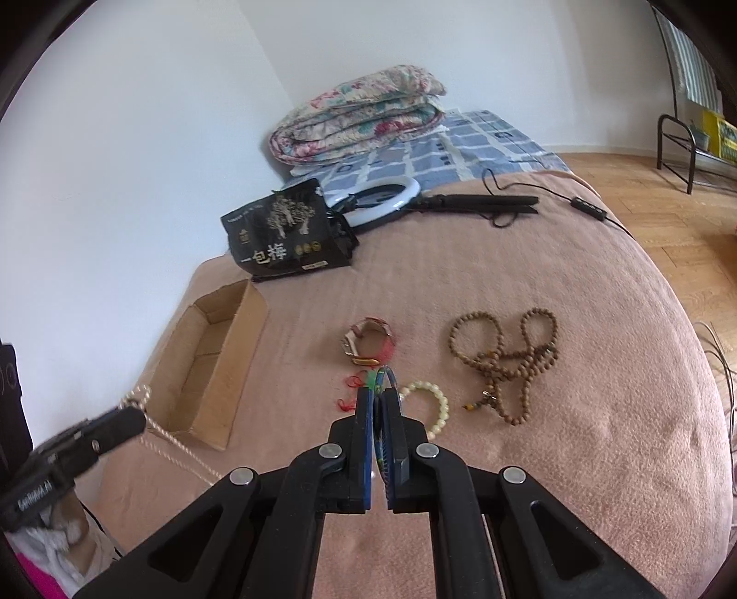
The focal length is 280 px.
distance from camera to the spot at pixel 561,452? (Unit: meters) 0.173
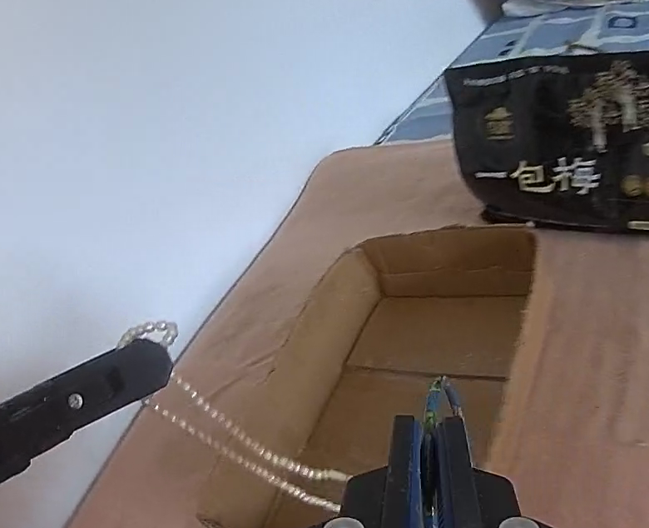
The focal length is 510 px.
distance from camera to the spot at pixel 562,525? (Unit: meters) 0.227
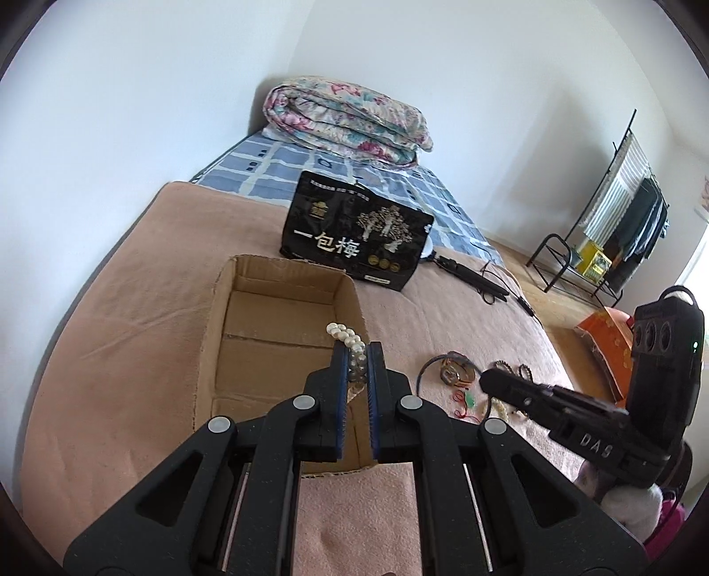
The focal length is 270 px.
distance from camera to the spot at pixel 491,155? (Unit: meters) 1.555
